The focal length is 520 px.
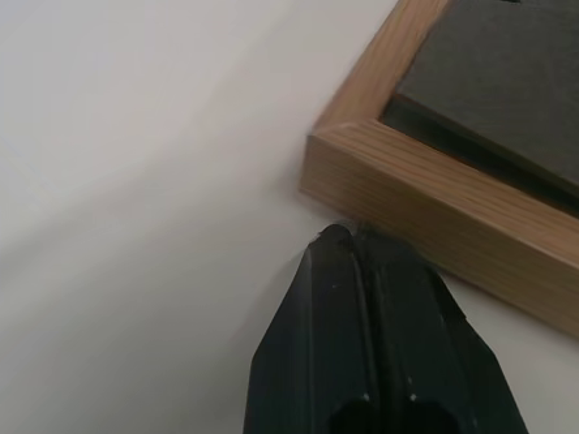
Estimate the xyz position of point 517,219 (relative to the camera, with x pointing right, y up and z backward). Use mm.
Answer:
(36, 0, -80)

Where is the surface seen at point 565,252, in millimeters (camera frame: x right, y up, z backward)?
(43, -6, -78)

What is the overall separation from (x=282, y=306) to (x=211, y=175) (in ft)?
0.14

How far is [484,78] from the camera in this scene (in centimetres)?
9.0

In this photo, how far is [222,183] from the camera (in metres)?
0.10

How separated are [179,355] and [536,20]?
0.308 feet

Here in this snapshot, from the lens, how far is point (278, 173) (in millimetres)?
106

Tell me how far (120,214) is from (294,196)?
34 millimetres

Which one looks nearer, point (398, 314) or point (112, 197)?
point (398, 314)

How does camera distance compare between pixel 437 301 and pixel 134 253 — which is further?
pixel 134 253

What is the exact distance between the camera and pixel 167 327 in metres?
0.09

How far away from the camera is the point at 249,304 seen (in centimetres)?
9.3

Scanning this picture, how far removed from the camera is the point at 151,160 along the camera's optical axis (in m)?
0.11

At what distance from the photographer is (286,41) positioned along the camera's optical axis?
0.12 metres

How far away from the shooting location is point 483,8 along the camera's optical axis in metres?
0.10

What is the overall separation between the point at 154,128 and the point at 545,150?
7.6cm

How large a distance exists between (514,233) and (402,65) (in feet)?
0.13

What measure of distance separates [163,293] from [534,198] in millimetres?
66

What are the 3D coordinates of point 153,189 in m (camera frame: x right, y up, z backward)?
(-0.027, 0.005, -0.103)

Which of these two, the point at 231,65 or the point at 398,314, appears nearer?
the point at 398,314

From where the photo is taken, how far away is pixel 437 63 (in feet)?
0.30
